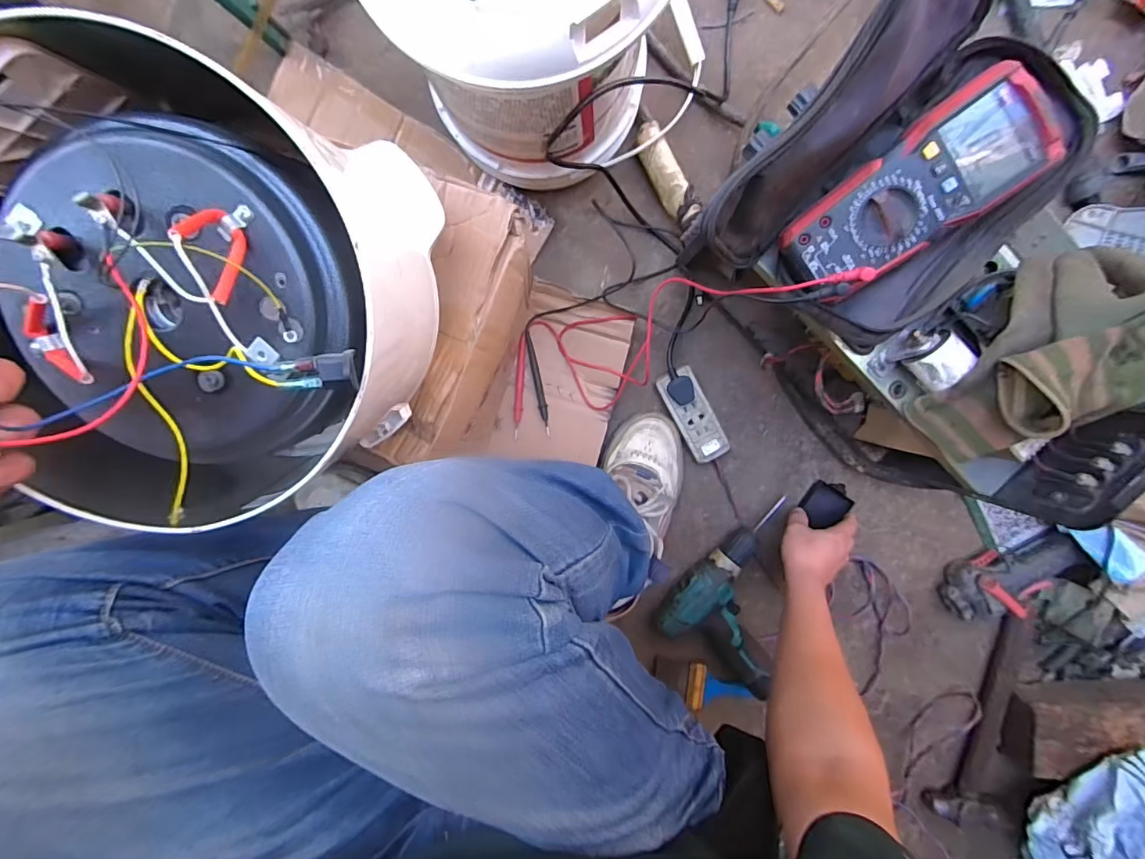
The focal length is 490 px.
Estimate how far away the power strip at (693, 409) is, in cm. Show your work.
Opposite edges: (666, 375), (711, 461)
Physical size: about 13.4 cm
Size in the image = sqrt((711 - 666)^2 + (461 - 375)^2) = 97 px
Distance = focal length * physical size / size in the image = 490 * 13.4 / 97 = 67.7 cm
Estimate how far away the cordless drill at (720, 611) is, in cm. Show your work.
Opposite edges: (781, 497), (763, 699)
Physical size: about 28.9 cm
Size in the image = sqrt((781 - 763)^2 + (699 - 497)^2) = 203 px
Distance = focal length * physical size / size in the image = 490 * 28.9 / 203 = 69.8 cm
